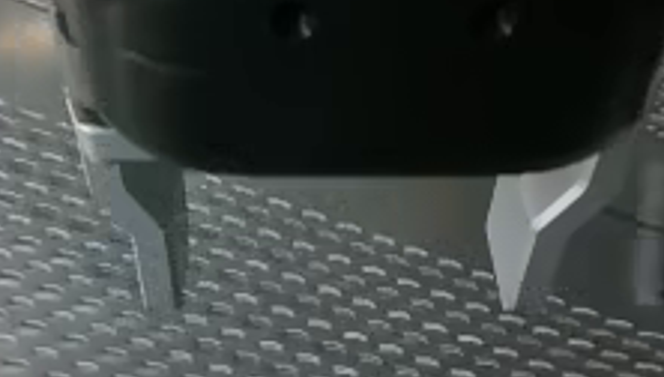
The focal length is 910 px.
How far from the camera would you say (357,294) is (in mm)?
472

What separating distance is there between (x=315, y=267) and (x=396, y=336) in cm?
5.5

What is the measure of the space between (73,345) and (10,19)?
0.632 feet

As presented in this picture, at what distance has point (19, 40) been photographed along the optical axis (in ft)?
1.62

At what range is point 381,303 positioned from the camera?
1.554 feet

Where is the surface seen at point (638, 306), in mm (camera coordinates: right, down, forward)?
(170, 66, 515)

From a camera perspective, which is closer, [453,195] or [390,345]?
[390,345]

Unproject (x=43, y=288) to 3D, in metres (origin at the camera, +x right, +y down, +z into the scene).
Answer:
(-0.139, 0.048, 0.429)

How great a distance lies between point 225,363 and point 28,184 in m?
0.14

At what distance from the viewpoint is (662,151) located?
22.69 inches

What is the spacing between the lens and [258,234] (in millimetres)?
475

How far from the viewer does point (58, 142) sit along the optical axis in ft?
1.54

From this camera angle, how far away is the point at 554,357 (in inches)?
19.12

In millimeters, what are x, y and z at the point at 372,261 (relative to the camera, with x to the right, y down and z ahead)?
(22, 39, 484)

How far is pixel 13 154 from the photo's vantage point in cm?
45.9

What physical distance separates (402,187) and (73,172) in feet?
0.59

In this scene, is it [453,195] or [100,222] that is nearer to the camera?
[100,222]

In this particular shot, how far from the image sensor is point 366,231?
493 millimetres

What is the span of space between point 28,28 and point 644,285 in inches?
14.66

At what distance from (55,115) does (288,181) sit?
12.9 centimetres
